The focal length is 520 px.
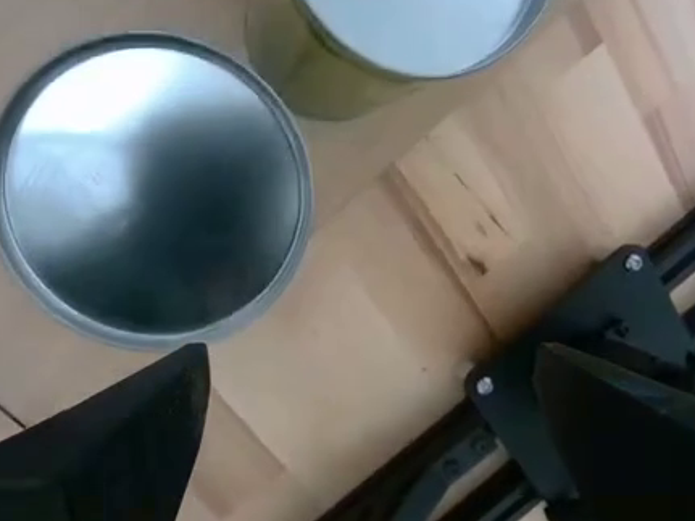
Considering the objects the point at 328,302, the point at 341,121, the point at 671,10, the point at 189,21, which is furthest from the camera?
the point at 671,10

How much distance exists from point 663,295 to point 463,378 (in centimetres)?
11.7

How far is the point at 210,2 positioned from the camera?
0.669 feet

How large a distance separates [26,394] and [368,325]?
16.0cm

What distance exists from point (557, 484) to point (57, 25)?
1.068 ft

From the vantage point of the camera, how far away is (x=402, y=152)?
0.859 feet

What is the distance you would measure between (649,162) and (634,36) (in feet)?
0.228

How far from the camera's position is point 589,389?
89mm

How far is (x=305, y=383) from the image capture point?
272 millimetres

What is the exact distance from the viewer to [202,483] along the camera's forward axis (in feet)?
0.873

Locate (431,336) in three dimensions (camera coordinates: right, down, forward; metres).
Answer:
(0.046, 0.042, 0.287)

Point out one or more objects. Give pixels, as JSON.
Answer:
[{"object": "can", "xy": [150, 184]}]

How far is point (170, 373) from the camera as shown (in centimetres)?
8.6

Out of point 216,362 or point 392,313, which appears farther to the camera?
point 392,313

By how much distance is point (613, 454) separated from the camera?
0.083m

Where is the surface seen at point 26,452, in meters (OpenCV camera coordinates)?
(-0.038, 0.023, 0.060)

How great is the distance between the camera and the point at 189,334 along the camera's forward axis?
14.1 cm

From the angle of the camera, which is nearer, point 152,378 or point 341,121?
point 152,378
